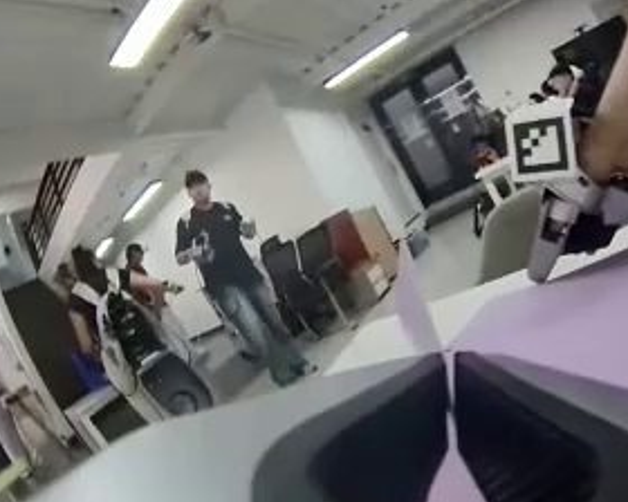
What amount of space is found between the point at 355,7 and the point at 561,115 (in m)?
3.736

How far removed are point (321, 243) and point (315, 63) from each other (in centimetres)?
241.9

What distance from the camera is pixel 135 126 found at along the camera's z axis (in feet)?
10.852

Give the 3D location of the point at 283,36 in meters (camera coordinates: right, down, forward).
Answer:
(-0.437, -2.154, 3.173)

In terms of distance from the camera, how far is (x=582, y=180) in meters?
0.235

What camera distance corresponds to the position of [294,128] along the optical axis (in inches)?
150.83

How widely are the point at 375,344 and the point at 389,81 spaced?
4867 millimetres

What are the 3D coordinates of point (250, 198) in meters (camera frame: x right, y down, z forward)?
(-0.806, -0.637, 4.356)

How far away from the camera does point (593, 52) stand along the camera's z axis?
3059 millimetres

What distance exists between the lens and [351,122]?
4.741 m

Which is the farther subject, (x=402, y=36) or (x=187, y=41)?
(x=402, y=36)

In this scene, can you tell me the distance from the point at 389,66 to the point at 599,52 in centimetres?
317.1

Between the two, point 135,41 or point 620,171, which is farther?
point 135,41

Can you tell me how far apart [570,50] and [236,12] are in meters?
4.381

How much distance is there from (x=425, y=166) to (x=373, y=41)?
77.85 inches

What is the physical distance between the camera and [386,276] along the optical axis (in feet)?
12.196

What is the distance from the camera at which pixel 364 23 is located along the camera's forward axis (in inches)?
136.49

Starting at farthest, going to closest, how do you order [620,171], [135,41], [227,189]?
[227,189], [135,41], [620,171]

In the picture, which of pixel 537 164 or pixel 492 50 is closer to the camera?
pixel 537 164

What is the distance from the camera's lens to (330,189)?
3922mm

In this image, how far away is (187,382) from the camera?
6.734ft

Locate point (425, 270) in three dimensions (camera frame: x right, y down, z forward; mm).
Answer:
(1145, 225, 3470)

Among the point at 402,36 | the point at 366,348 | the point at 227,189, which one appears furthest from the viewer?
the point at 227,189
